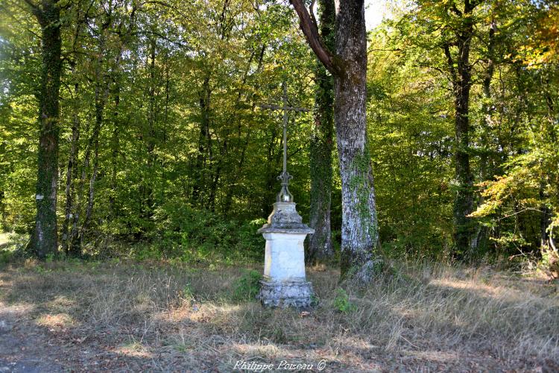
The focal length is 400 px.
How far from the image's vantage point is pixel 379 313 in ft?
17.3

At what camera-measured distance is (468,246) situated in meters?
11.9

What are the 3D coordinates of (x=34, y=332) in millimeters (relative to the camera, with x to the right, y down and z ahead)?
(-3079, 1833, 4992)

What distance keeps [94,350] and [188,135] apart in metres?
13.4

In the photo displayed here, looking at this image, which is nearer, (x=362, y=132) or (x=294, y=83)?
(x=362, y=132)

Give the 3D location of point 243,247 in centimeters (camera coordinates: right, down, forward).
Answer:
(-123, 206, 1345)

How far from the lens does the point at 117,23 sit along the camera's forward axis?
13258 mm

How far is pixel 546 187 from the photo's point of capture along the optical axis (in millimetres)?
7559

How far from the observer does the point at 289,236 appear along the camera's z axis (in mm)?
6363

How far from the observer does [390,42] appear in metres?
12.5

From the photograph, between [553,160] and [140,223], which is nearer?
[553,160]

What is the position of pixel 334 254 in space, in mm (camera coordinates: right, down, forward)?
(1568, 1930, 11359)

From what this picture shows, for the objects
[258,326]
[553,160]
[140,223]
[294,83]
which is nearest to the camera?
[258,326]

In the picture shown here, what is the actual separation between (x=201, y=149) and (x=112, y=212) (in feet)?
14.9

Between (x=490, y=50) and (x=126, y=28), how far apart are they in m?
11.2

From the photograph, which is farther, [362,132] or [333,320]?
[362,132]

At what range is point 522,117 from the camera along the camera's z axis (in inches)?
412

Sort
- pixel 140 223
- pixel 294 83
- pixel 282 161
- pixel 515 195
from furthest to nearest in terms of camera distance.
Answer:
pixel 282 161 → pixel 140 223 → pixel 294 83 → pixel 515 195

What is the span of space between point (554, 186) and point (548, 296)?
229 cm

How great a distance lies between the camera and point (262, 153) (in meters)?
17.7

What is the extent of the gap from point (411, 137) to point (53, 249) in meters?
13.2

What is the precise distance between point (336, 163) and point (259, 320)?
12.4 meters

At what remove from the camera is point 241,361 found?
3959 mm
